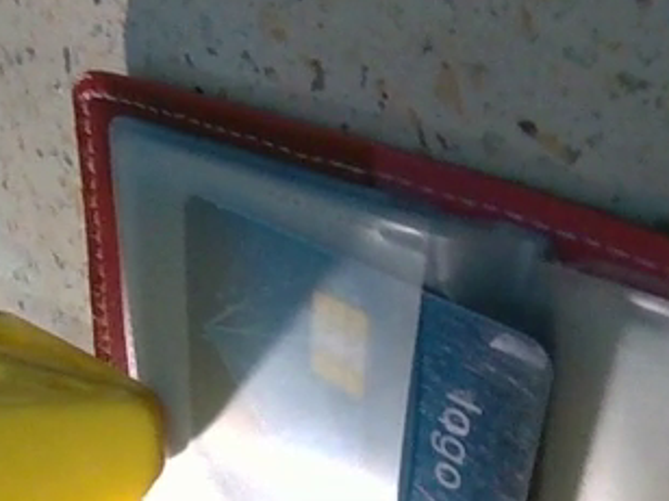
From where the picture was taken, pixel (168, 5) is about 12.2 centimeters away.
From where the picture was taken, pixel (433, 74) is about 9.2 centimeters away.
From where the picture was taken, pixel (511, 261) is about 8.3 centimeters away.
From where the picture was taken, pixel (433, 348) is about 8.9 centimeters away.
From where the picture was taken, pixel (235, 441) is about 12.1 centimeters away.
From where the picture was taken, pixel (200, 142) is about 11.4 centimeters away.
